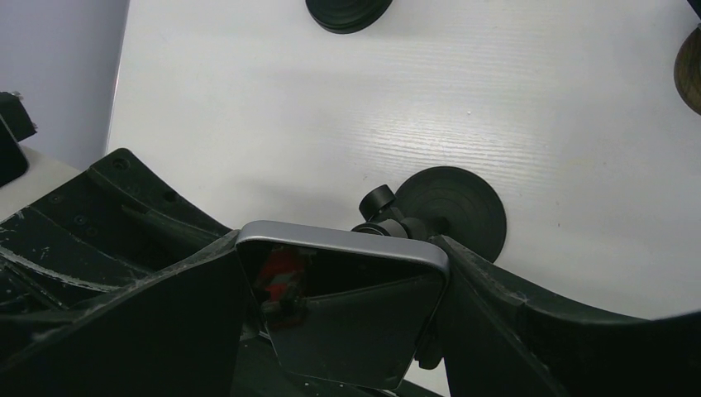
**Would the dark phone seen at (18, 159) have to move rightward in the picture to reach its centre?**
Yes

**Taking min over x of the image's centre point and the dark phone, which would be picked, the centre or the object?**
The object

